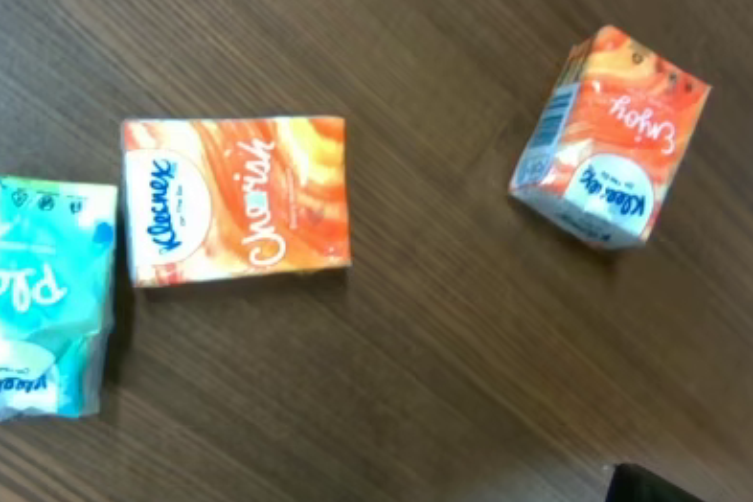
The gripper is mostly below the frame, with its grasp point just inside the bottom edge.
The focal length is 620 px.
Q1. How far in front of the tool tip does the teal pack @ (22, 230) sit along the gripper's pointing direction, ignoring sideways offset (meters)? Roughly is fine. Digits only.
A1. 0.09

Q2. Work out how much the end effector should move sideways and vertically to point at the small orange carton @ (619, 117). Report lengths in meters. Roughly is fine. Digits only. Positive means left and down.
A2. -0.13, -0.02

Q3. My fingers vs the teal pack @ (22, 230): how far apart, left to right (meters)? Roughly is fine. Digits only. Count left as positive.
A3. +0.08

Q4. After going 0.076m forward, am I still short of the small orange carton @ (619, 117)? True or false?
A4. True.

